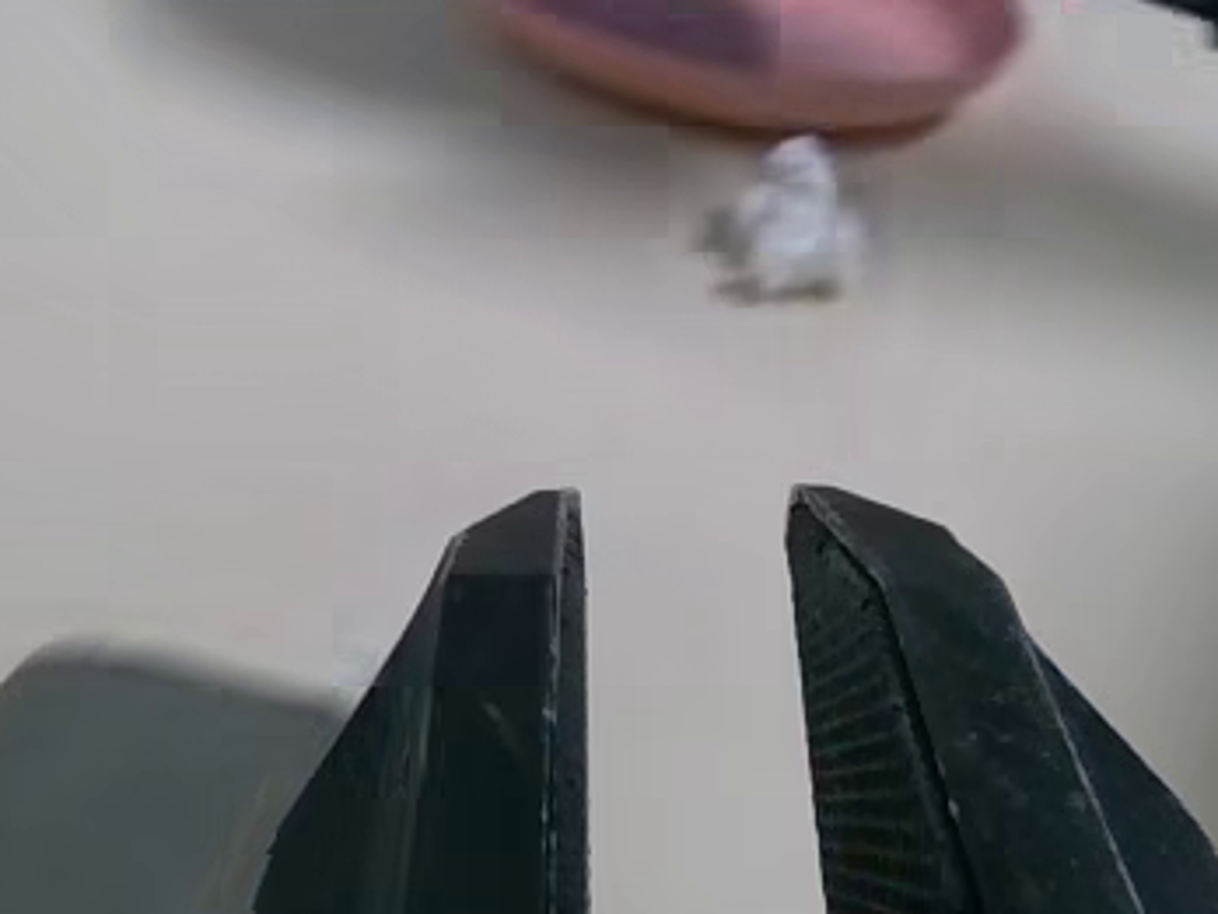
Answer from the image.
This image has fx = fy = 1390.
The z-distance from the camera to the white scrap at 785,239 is 13.3 in.
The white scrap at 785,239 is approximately 1.2 in in width.
